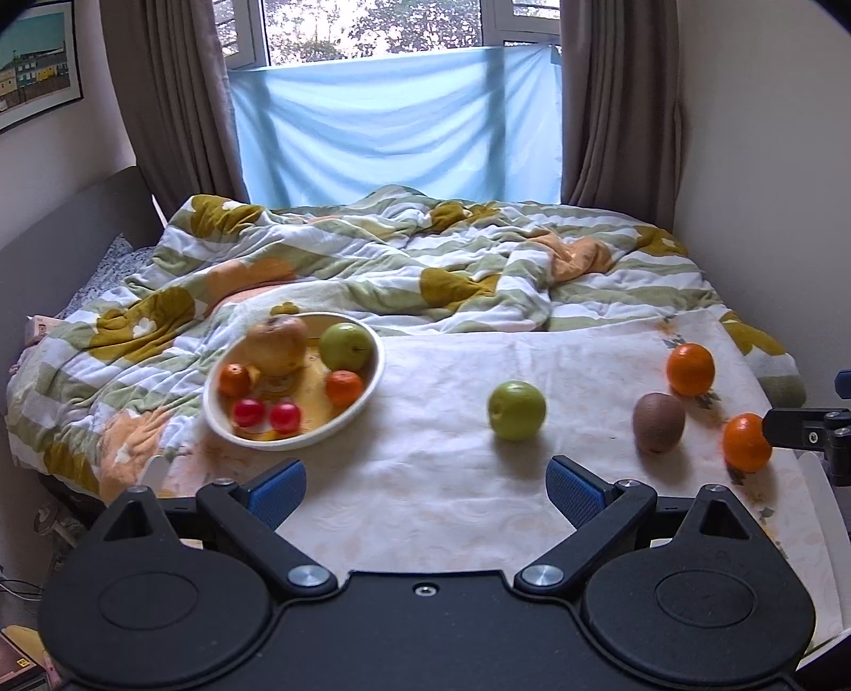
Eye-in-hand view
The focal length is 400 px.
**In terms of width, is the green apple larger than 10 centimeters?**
no

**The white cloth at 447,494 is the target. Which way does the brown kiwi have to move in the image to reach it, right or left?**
left

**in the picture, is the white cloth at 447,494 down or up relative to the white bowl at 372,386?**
down

